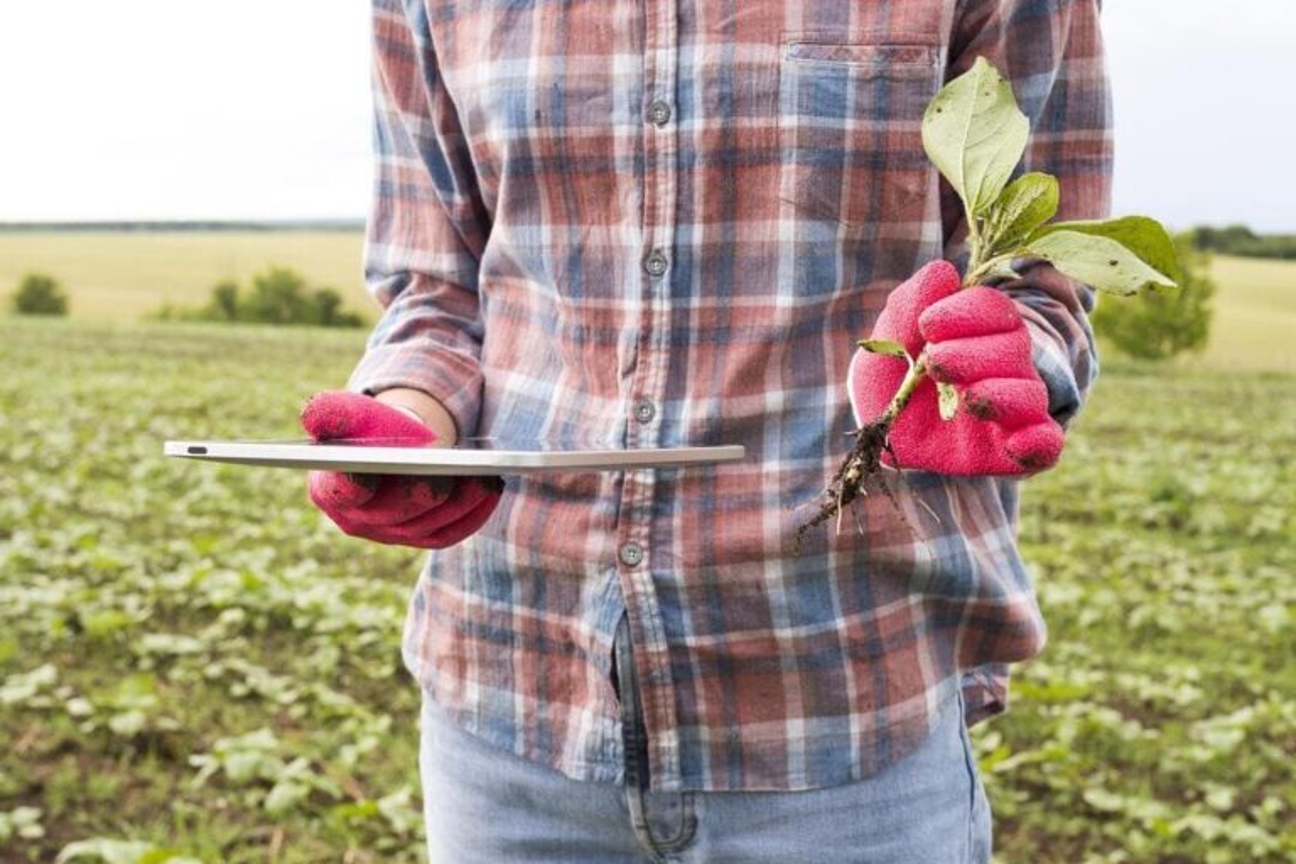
The spot at 410,346 sits 103.9 centimetres from the camera.
Between the shirt cuff at 424,378 and the shirt chest pocket at 856,135, the distance is 25.5 centimetres.
The direct distance between the pink glove at 966,363 and the white tablet at 451,454 works out to 21.4 centimetres.
In this image, the depth of the white tablet is roughly 81.2 centimetres.
The shirt cuff at 424,378 is at a depth of 101.8 centimetres.
For the spot at 404,253 versus the pink glove at 966,363, the deeper object is the spot at 404,253.
Along the camera's viewing axis, the green plant in field at 1001,240 is 87.3 centimetres out.
The distance from the camera to the shirt chest pocket at 856,135 comes out to 92.5 centimetres.
